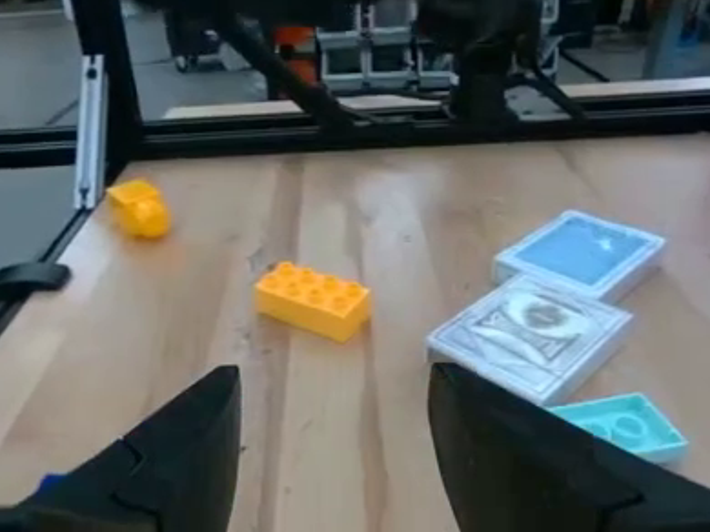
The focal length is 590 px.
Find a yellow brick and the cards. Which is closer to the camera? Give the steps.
Yellow brick: pixel (312, 297), depth ≈ 33.7 cm
Cards: pixel (532, 327), depth ≈ 30.4 cm
Depths: 30.4 < 33.7
Answer: cards
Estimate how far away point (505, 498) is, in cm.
7.7
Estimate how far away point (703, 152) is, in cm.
51.8
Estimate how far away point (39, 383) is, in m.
0.33
